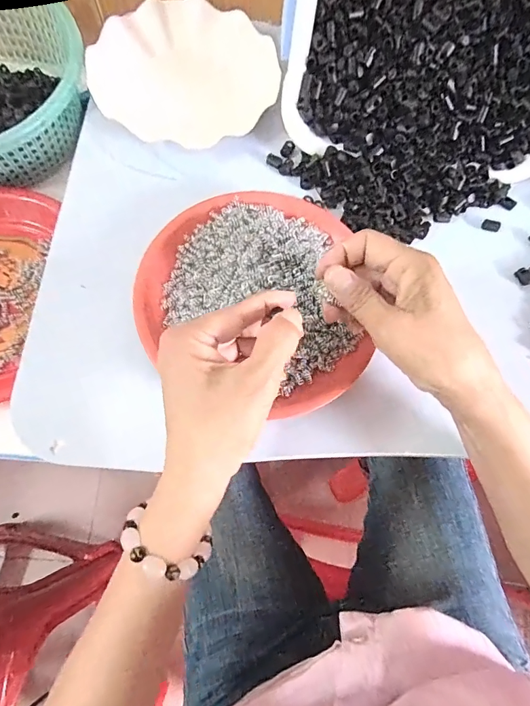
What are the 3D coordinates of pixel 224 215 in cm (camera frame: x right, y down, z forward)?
(-3.5, -11.7, 35.0)

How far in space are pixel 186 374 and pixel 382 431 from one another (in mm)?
183

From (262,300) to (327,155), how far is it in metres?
0.21

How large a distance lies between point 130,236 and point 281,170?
15.8cm

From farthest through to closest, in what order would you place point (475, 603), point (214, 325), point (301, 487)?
point (301, 487)
point (475, 603)
point (214, 325)

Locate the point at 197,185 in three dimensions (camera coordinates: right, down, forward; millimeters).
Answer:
(-64, -158, 388)

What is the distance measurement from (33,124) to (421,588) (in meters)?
0.59

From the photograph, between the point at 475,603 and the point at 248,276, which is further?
the point at 475,603

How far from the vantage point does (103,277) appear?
35.8cm

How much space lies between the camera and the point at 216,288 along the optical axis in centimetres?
33.3

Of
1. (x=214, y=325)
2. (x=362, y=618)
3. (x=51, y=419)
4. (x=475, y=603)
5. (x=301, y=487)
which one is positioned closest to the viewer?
(x=214, y=325)

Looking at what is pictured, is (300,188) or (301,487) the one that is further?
(301,487)

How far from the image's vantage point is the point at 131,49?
1.349ft

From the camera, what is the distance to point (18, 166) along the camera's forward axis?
0.41 m

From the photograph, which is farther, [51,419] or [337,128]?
[337,128]

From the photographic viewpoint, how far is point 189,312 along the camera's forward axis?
1.081 ft

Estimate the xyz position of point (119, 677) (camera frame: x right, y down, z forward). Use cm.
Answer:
(-8.2, 18.3, 22.7)

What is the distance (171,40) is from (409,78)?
0.804 ft

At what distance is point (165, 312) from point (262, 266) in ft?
0.28

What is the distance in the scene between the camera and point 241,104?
0.40 meters

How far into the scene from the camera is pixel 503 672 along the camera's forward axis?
0.33 metres

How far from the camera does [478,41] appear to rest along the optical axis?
341 millimetres

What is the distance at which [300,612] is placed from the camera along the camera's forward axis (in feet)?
1.34
